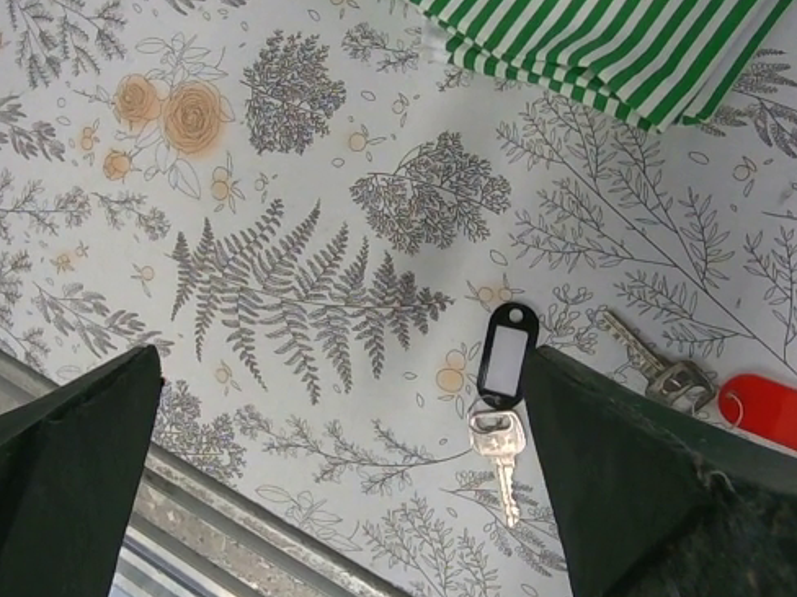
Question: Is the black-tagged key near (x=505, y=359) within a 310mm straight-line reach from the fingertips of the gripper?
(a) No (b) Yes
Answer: (b) Yes

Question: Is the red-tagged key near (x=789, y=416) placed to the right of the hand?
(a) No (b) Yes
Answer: (b) Yes

